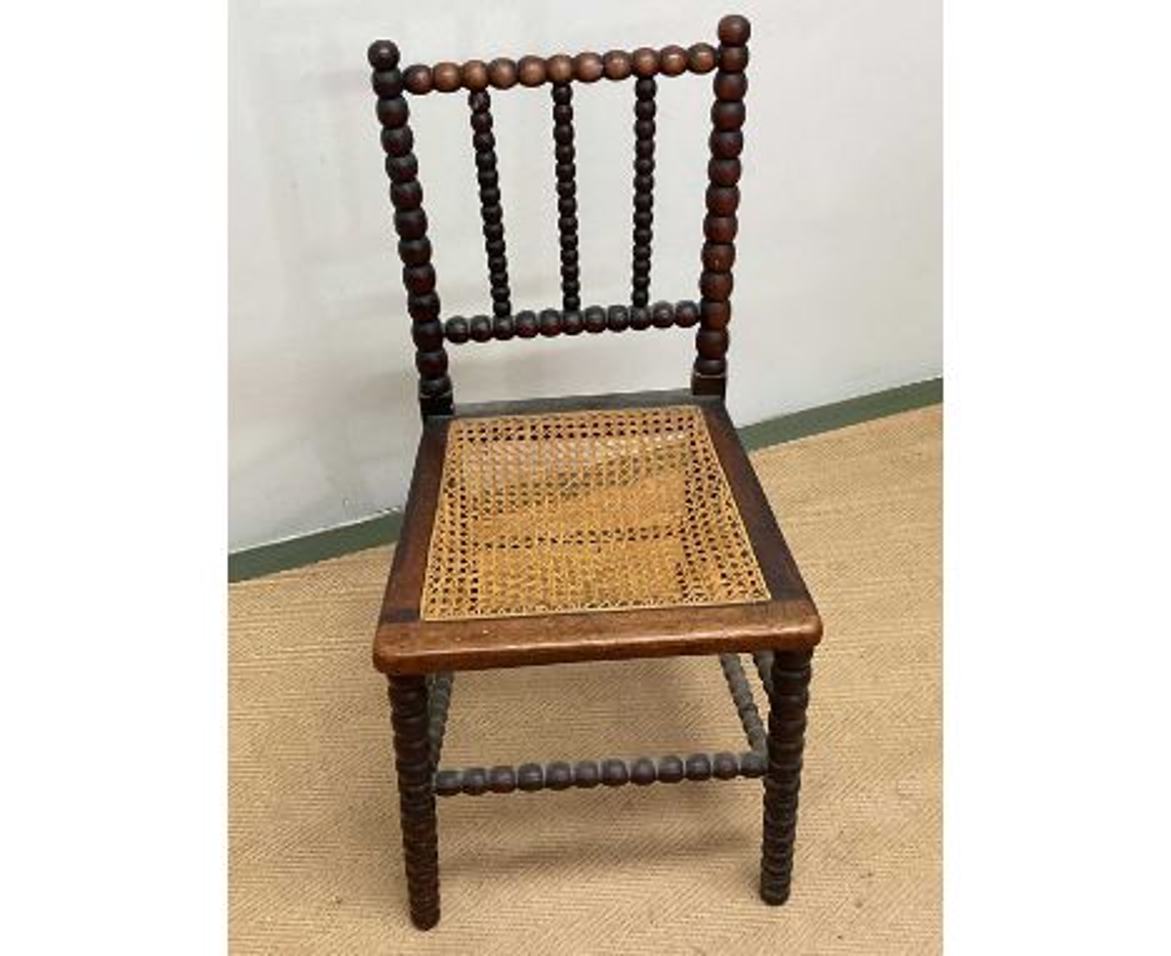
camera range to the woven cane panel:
1.8 meters
